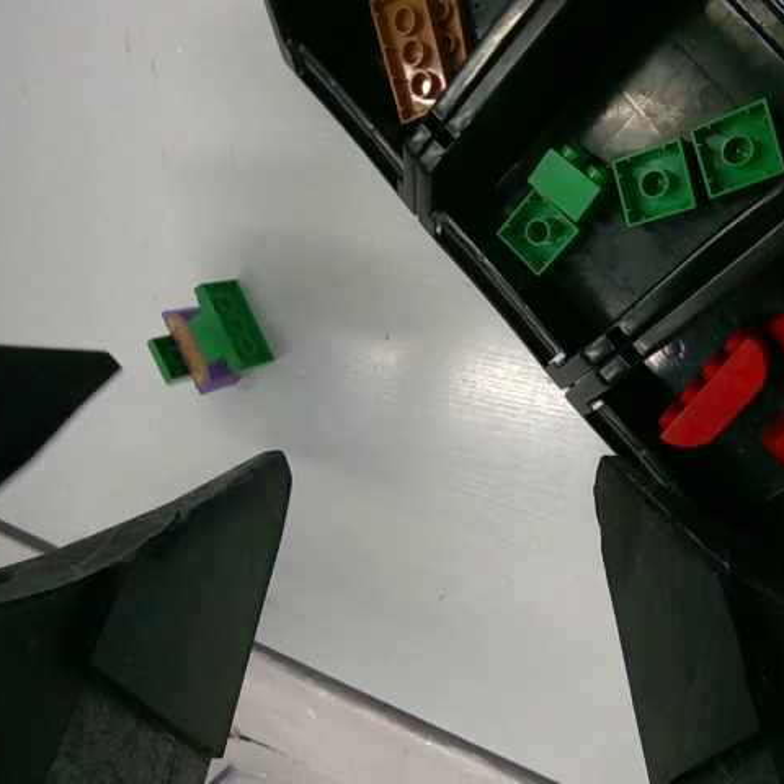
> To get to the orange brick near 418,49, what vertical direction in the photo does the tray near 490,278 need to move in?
Up
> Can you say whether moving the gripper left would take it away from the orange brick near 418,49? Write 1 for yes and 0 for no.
0
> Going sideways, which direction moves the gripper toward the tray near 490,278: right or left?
Right
